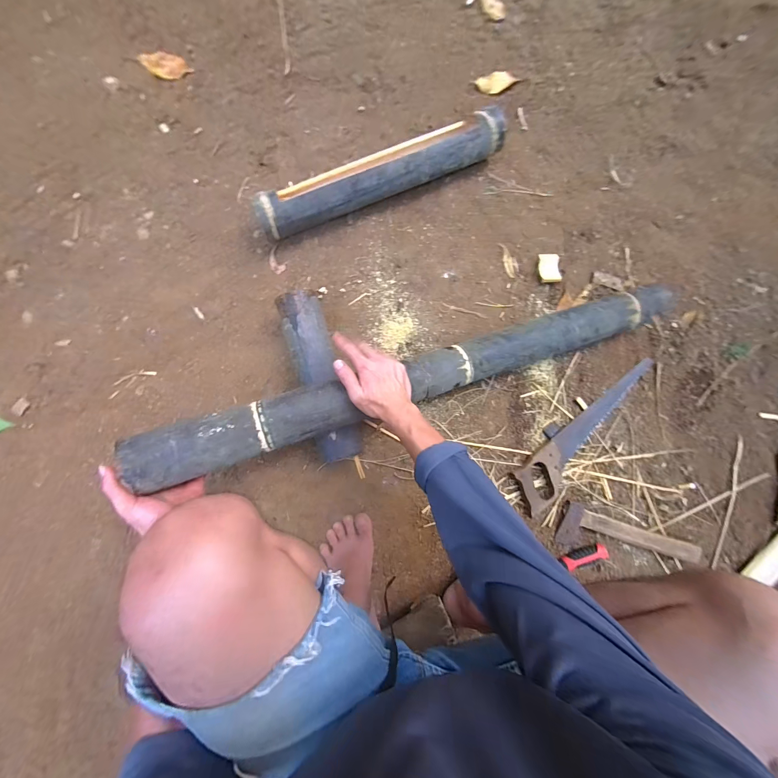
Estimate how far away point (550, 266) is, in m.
0.691
